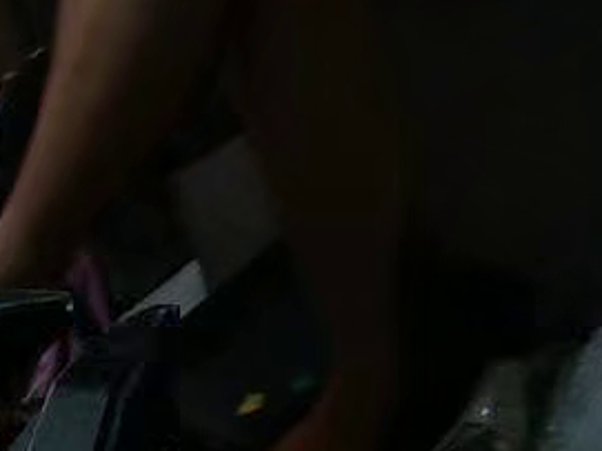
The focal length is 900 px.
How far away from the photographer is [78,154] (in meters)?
0.57

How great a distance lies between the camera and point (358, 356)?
2.437ft

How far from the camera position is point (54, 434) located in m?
0.08

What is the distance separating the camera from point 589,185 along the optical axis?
930 mm

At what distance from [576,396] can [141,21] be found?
0.48m

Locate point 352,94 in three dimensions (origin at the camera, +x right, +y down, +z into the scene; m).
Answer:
(0.035, -0.092, 0.622)

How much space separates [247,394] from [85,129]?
0.41 metres

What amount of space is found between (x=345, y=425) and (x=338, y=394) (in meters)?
0.03

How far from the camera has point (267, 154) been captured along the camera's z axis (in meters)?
0.65

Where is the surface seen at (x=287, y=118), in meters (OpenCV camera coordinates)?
(-0.009, -0.075, 0.624)

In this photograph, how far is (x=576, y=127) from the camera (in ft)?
2.97

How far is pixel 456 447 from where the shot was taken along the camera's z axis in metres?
0.74

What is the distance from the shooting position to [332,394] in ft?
2.49

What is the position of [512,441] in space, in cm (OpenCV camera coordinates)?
(16.9, 17.1, 72.6)

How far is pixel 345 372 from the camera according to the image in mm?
749
